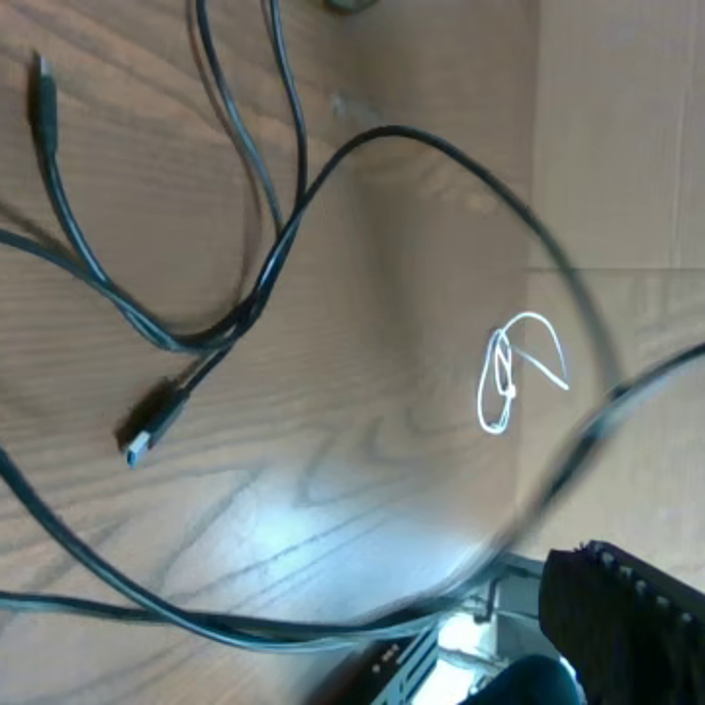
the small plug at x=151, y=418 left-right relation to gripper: Left
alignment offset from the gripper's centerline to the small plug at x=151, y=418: Left by 5.2 centimetres, down by 8.7 centimetres
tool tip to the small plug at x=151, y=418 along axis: 18.5 centimetres
